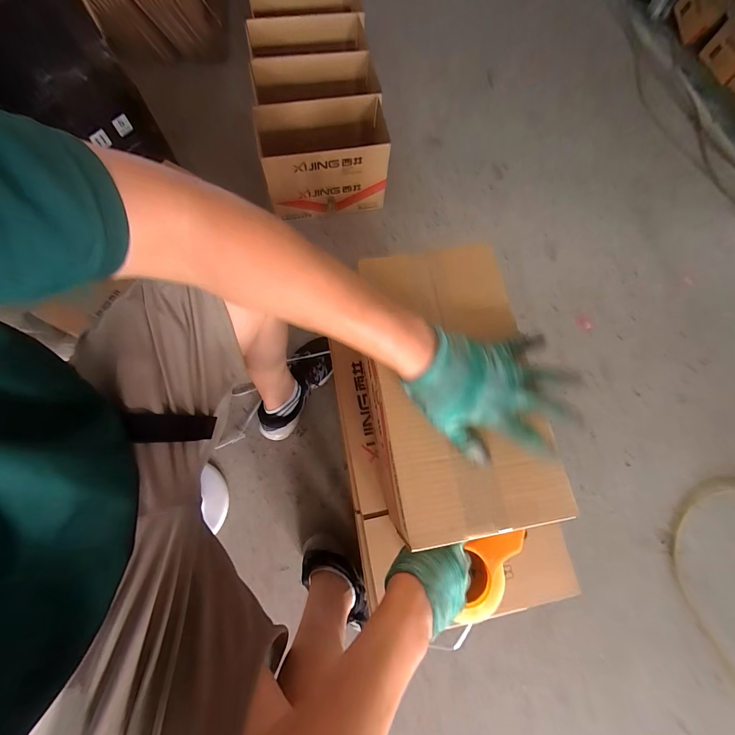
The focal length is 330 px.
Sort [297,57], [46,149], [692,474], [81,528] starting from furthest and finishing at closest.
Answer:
1. [297,57]
2. [692,474]
3. [81,528]
4. [46,149]

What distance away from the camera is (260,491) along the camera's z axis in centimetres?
78.4

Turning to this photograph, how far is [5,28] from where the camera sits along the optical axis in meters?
0.60

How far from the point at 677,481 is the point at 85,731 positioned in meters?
1.15

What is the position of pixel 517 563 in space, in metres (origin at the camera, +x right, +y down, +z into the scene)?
(0.238, 0.309, 0.524)

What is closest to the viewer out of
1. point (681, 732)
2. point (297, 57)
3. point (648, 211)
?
point (681, 732)

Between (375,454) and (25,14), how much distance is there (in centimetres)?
99.7

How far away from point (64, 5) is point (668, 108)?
6.081ft

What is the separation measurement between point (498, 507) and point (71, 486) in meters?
0.37

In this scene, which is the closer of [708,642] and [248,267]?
[248,267]

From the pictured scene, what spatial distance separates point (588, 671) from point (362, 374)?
781 millimetres

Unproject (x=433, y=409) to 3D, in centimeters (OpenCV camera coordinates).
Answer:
(6.6, 4.2, 33.0)

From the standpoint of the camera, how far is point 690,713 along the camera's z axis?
676mm

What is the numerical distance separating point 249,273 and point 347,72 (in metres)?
1.02

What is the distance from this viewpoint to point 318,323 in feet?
1.07

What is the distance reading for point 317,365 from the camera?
795 millimetres

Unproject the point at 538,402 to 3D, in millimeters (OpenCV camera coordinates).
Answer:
(170, 35, 329)

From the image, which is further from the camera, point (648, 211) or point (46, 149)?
point (648, 211)

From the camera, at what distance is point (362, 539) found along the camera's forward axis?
1.724 ft

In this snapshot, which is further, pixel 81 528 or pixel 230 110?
pixel 230 110

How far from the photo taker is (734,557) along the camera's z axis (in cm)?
77.1

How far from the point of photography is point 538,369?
13.98 inches

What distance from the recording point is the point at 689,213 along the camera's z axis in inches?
41.88
